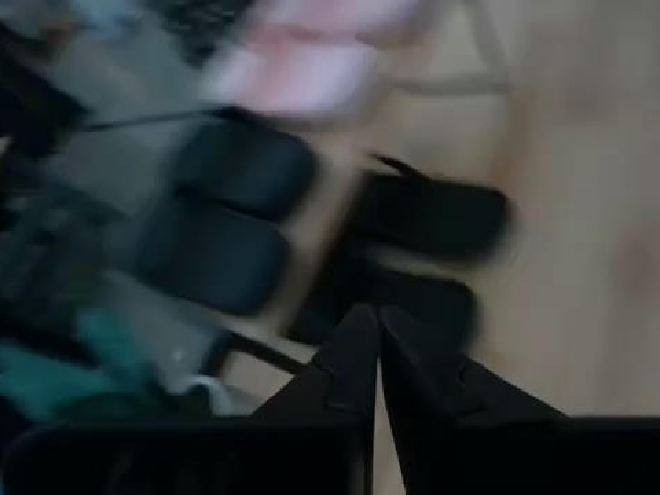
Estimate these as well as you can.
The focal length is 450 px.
Of the two, pixel (x=286, y=149) and pixel (x=492, y=117), the farther is pixel (x=492, y=117).
The picture puts pixel (x=520, y=146) at a depth of 457 millimeters.
Along the camera's viewing axis, pixel (x=197, y=244) is 373 millimeters out.
Relative to the camera, pixel (x=417, y=94) sits at a depth of 588 millimeters.
Measured point to point, pixel (x=37, y=392) and pixel (x=417, y=94) are 525 millimeters apart.
Measured point to point, pixel (x=492, y=117) and pixel (x=123, y=374) are 448 millimeters apart.
From where the picture was taken, pixel (x=123, y=374) is about 342 millimeters away.
Going straight from pixel (x=286, y=149) to pixel (x=197, y=244) covers 108 millimeters.
